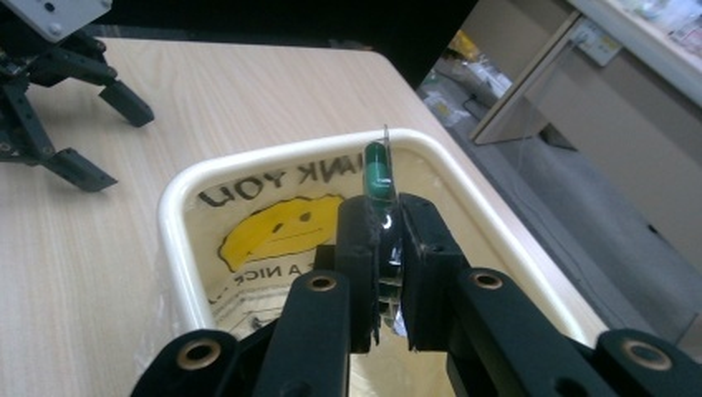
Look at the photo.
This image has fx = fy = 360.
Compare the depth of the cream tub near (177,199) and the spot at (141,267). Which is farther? The spot at (141,267).
